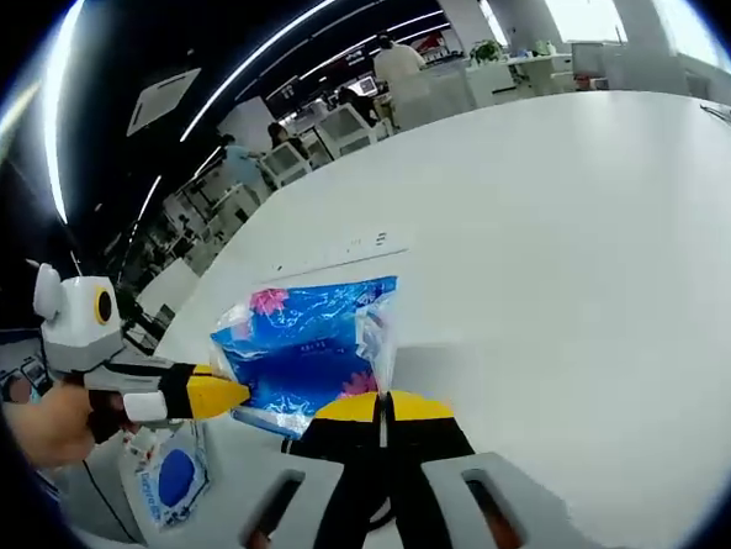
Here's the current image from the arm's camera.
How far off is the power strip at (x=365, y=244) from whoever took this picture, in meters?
0.344 meters.
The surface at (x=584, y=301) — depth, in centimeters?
It's about 13.9 centimeters away.
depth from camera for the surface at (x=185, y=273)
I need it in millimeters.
About 1835 millimeters from the camera.
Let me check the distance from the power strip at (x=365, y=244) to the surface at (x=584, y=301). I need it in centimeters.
Roughly 26.6 centimeters.
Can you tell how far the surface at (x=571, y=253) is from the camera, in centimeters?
It's roughly 17.1 centimeters from the lens.
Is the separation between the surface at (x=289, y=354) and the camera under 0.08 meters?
Nope
